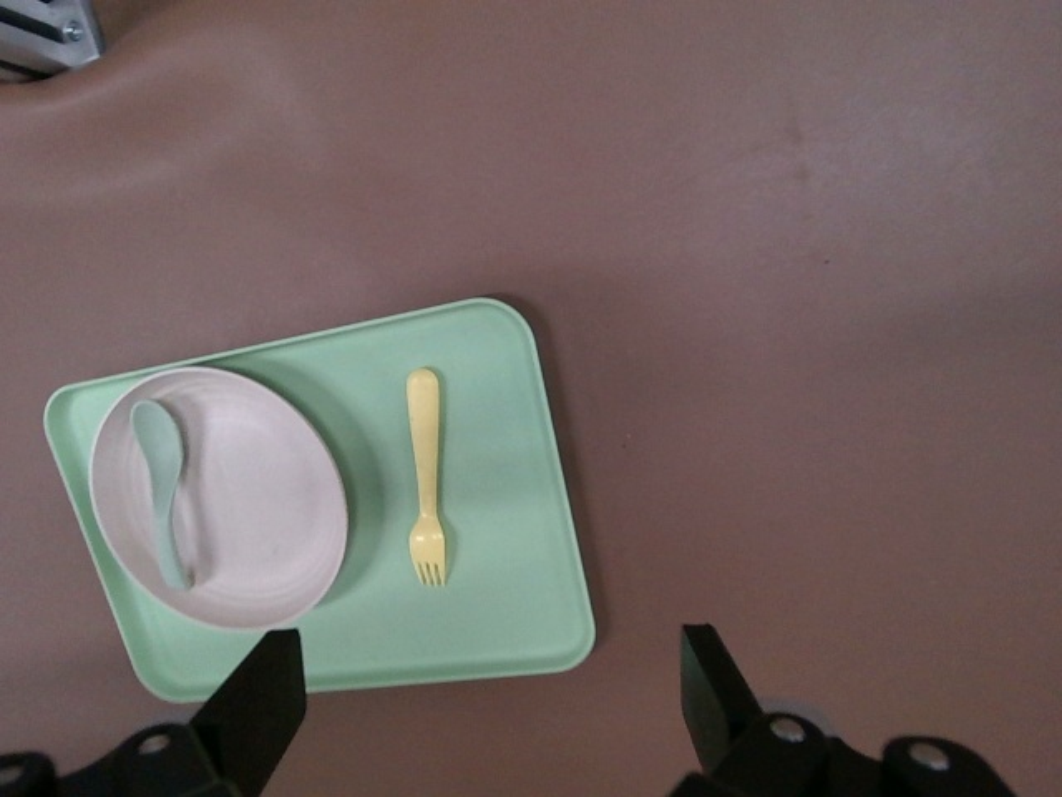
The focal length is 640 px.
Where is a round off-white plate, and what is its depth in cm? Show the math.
Pixel: (259, 507)
Endpoints: (120, 399), (319, 598)
Apparent size = sqrt((319 - 120)^2 + (598 - 399)^2) = 281 px
Physical size ≈ 19.4 cm
Distance from the camera = focal length * physical size / apparent size = 640 * 19.4 / 281 = 44.2 cm
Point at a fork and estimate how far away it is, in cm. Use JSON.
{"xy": [422, 386], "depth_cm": 42.0}
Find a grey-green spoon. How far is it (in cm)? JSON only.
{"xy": [156, 430], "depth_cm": 44.5}
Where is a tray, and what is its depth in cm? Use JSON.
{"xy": [510, 613], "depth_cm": 45.2}
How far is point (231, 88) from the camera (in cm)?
40.2
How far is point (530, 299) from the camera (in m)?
0.402
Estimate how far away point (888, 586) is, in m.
0.407
